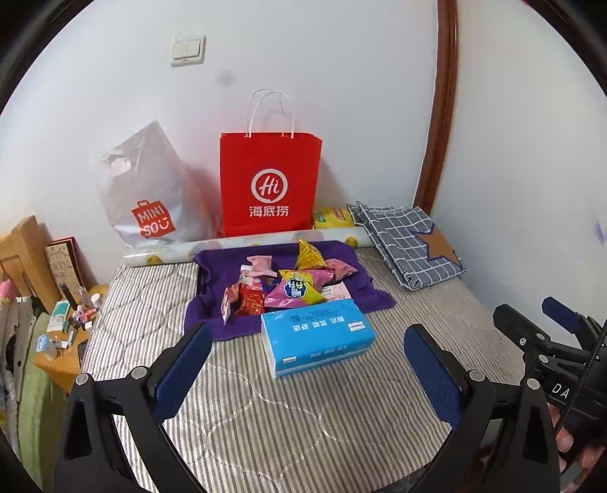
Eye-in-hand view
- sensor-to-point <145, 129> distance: 0.31 meters
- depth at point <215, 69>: 0.41 meters
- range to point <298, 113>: 0.55 meters
